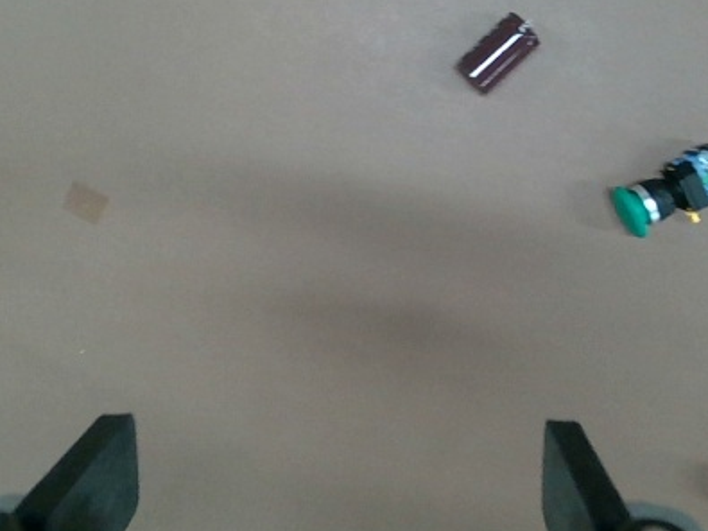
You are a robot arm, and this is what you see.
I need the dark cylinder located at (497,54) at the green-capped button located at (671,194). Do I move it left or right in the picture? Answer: Right.
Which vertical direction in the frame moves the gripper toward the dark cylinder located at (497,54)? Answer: Up.
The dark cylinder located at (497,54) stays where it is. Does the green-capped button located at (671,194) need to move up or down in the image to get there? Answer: Up.
